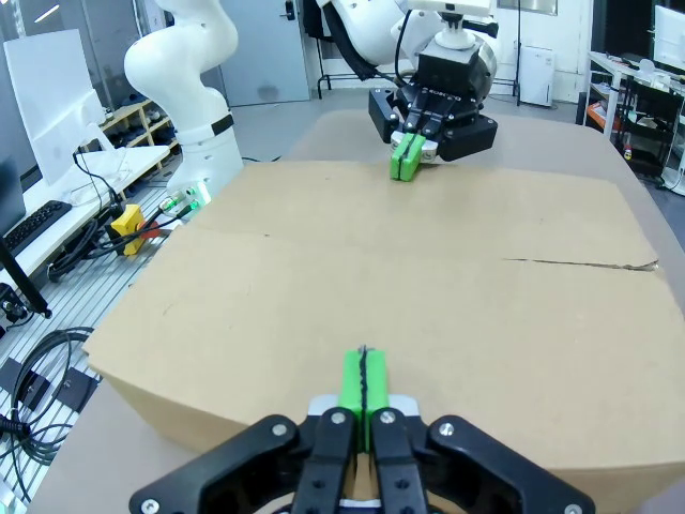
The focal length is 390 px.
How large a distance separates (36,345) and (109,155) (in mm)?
725

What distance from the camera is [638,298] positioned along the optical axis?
0.620 ft

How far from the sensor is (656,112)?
1.885 metres

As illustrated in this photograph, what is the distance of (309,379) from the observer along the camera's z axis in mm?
172

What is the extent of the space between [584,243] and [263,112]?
377.1cm

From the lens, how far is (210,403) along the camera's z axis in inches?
6.51

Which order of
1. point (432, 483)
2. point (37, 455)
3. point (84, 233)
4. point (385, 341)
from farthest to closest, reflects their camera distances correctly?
1. point (84, 233)
2. point (37, 455)
3. point (385, 341)
4. point (432, 483)

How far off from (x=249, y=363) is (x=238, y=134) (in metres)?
3.360

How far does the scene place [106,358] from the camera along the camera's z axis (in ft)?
0.615

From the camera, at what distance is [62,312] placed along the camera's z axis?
59.7cm

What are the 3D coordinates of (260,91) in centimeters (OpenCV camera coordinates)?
(-92.5, -184.3, 373.8)

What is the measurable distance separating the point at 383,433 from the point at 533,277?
15.8 centimetres

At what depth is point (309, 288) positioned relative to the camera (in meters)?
0.223

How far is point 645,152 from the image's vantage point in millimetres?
2080

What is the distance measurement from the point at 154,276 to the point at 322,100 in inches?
149.91

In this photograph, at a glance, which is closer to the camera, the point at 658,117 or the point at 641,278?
the point at 641,278

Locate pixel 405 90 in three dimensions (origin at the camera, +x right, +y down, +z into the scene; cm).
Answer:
(5.6, -17.3, 35.3)

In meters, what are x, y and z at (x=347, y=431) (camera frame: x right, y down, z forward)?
(0.000, 0.046, 0.100)

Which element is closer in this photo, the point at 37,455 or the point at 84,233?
the point at 37,455

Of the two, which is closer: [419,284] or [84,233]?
[419,284]

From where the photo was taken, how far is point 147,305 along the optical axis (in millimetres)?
218

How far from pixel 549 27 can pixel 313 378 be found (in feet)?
12.892

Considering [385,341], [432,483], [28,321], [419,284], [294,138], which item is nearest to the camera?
[432,483]
